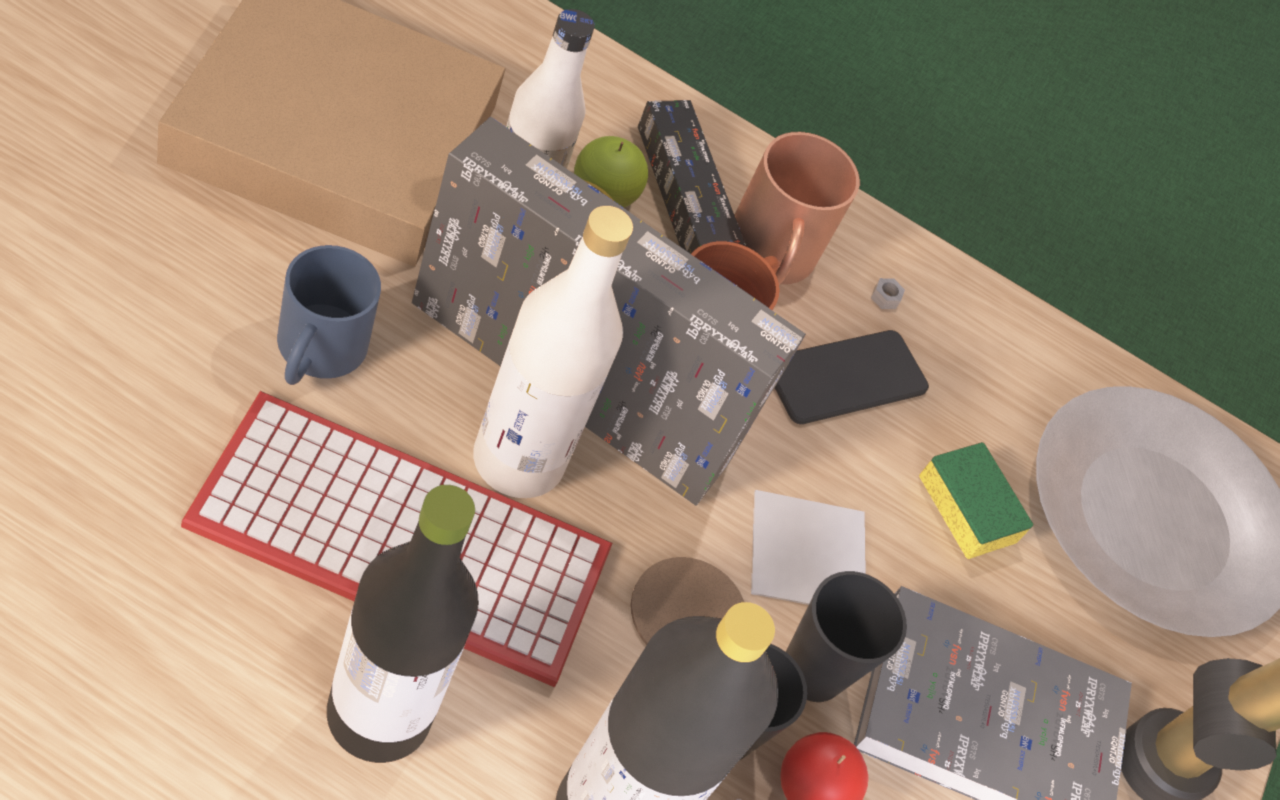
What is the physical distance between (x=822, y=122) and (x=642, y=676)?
169.7cm

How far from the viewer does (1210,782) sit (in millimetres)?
1272

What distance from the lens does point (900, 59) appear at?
266.2 centimetres

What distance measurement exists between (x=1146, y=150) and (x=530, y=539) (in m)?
1.798

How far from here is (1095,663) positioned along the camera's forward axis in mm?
1348

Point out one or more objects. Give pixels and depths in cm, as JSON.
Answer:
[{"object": "nut", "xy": [889, 288], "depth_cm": 151.3}, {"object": "bottle", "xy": [682, 712], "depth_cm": 94.8}]

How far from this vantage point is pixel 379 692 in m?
1.045

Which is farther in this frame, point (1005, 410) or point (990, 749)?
point (1005, 410)

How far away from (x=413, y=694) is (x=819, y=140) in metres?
0.661

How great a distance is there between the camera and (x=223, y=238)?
135.2 cm

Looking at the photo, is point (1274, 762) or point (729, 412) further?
point (1274, 762)

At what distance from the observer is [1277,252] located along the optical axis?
264.5 cm

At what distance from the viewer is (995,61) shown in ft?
8.936

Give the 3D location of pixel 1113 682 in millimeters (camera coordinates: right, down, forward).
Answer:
(383, 228, 1310)

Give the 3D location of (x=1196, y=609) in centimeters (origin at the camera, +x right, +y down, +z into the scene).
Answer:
(47.9, 18.0, 139.3)

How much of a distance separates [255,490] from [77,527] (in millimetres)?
129

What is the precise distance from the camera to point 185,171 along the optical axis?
1373 millimetres

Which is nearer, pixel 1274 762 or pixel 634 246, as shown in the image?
pixel 634 246
